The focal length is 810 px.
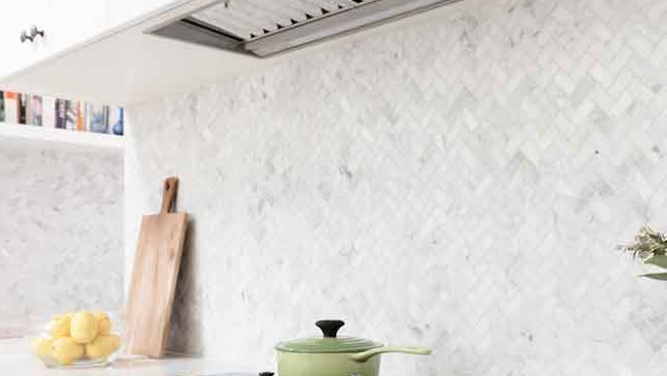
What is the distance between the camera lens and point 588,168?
47.5 inches

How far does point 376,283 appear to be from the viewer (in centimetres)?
160

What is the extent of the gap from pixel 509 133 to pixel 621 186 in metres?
0.24

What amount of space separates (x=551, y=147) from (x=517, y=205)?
0.11 meters

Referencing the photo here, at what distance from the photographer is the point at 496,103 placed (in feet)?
4.51

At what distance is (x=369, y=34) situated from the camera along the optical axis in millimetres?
1639

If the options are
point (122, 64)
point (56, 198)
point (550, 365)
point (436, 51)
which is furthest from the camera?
point (56, 198)

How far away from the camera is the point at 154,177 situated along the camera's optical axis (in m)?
2.39

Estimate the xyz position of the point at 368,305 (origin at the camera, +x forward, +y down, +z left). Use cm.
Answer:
(162, 23, -7)

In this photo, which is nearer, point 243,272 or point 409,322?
point 409,322

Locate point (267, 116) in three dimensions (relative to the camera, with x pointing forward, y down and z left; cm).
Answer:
(193, -16, 14)

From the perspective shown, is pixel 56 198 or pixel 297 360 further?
pixel 56 198

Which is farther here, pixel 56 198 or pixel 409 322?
pixel 56 198

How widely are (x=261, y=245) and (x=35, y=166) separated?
8.73 ft

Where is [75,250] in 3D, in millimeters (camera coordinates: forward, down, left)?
(4389, 325, 1280)

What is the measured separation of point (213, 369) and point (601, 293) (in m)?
1.00

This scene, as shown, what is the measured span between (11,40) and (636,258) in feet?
4.93

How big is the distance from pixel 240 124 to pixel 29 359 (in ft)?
2.56

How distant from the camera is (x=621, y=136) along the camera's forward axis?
1.16 m

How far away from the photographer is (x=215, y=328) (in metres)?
2.09

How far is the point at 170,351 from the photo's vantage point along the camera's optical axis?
7.24ft

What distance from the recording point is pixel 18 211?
13.8ft

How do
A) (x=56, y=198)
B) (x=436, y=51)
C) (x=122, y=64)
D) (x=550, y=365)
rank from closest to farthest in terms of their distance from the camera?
(x=550, y=365)
(x=436, y=51)
(x=122, y=64)
(x=56, y=198)
